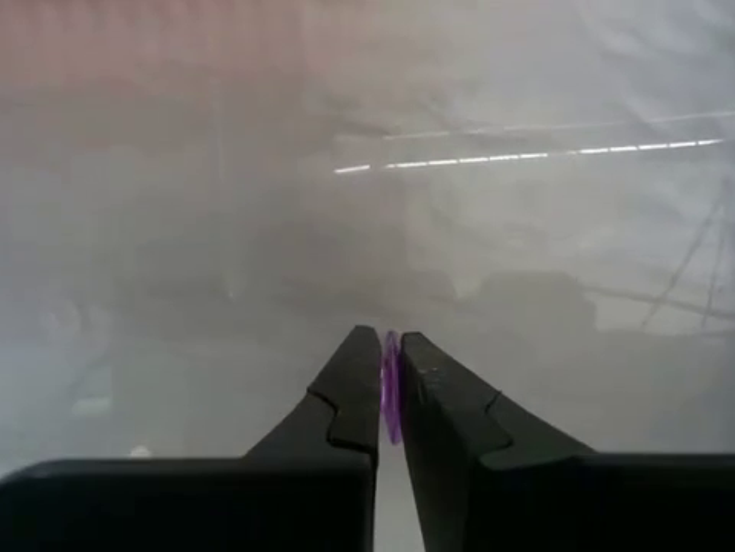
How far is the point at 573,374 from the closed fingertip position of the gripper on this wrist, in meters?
0.040

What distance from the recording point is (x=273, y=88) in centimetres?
10.1

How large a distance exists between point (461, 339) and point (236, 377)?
5.0 centimetres

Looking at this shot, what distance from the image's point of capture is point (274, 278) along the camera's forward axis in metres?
0.104

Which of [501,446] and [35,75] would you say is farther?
[35,75]

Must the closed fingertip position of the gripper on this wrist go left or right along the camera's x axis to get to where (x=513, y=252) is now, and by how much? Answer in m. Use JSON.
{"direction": "right", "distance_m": 0.025}

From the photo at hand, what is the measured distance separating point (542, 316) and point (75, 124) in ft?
0.348

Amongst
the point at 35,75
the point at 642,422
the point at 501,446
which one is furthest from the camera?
the point at 642,422

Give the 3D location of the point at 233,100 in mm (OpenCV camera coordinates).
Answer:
(-27, -36, 100)

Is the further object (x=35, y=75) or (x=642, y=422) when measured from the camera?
(x=642, y=422)

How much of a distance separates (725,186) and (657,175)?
1.6cm

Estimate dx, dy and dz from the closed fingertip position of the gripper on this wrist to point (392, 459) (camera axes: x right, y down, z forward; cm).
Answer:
(-0.1, 2.3, 0.3)

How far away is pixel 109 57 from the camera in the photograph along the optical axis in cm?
9.7

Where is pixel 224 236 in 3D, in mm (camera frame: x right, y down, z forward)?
(-30, -8, 103)

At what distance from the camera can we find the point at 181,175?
0.330 feet

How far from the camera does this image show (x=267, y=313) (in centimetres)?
10.5

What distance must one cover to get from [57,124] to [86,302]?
0.036 m

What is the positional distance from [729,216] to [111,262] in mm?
136

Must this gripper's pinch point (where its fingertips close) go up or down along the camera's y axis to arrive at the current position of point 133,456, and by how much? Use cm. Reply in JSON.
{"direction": "down", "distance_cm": 2.1}

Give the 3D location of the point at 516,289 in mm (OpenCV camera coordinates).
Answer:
(33, 3, 110)

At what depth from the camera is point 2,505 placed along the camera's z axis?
0.109ft

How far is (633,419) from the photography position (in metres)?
0.116

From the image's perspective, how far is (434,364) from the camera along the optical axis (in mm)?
88

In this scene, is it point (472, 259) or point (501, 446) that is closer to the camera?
point (501, 446)

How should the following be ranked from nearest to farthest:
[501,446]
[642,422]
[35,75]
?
[501,446] → [35,75] → [642,422]

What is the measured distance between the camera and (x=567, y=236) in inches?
4.34
